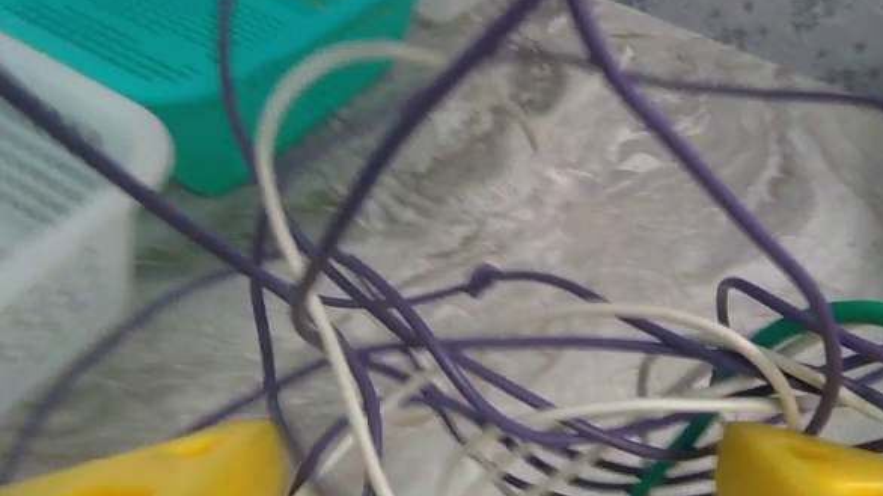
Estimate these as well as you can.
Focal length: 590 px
How far to the side of the end effector does the white basket at pixel 65,220 lie? Report lengths in centimeters. Leave out the unit. Use signs: + is right.
Answer: -14.9
Approach-axis distance from fingertips to the white basket at pixel 65,220, please. Report lengths in centimeters. Leave out the unit.
Answer: 11.3
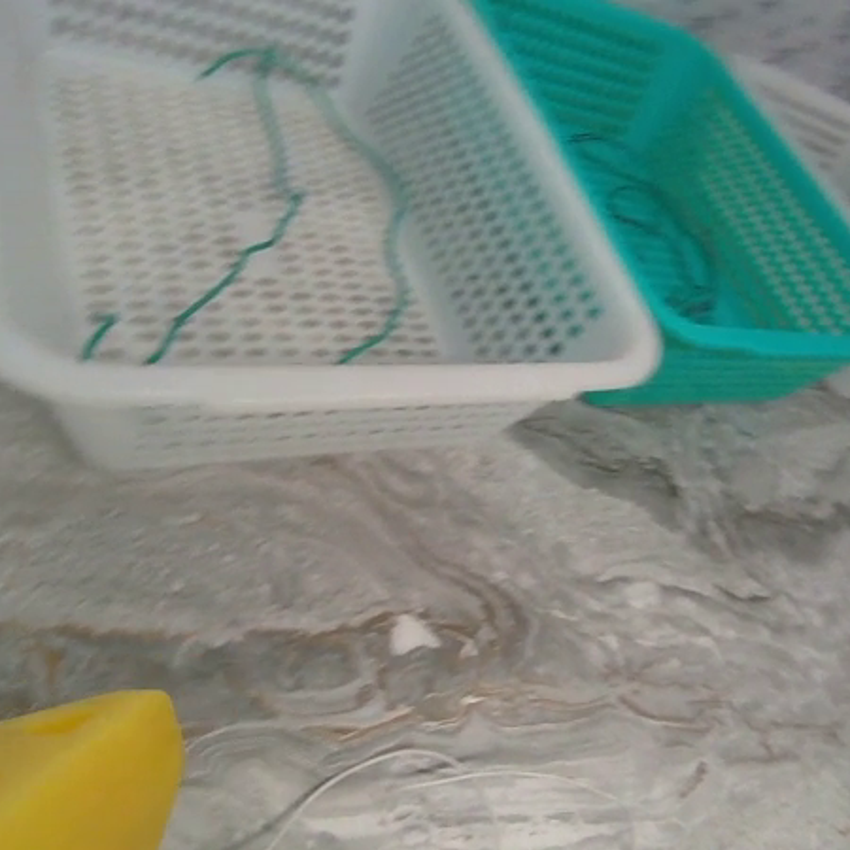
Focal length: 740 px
How far to the side of the end effector does the white basket at pixel 102,180 lie? Report lengths in centimeters. Leave out the unit. Positive means right.
Answer: -21.1
Approach-axis distance from fingertips to the white basket at pixel 102,180, please. Report lengths in centimeters. Leave out the unit.
Answer: 32.6
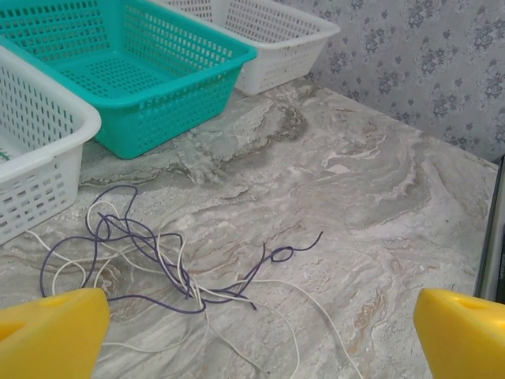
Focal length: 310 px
How far to the side of the end effector does the white basket at pixel 46,122 lie? Report lengths in centimeters. Leave out the unit. Count right as positive.
Answer: -22.4
Approach-axis distance from fingertips to the white basket at pixel 46,122, please. Report lengths in centimeters. Leave out the unit.
Answer: 24.7
